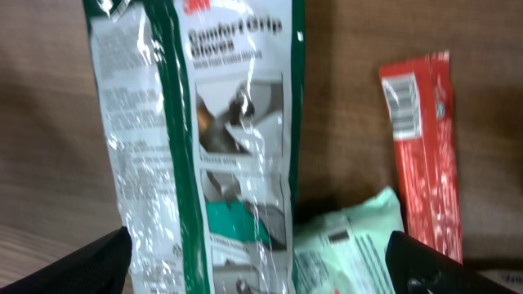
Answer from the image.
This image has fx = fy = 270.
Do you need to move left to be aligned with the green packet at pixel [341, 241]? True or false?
False.
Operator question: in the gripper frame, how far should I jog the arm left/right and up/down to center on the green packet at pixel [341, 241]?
4.5 centimetres right, 3.4 centimetres down.
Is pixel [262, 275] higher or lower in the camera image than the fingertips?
Lower.
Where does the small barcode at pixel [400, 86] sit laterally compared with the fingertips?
7.3 centimetres right.
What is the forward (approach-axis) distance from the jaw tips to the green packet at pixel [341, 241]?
About 3.6 centimetres.
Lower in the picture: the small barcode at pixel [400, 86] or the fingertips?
The fingertips.
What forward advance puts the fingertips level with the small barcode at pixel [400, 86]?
About 6.5 centimetres.
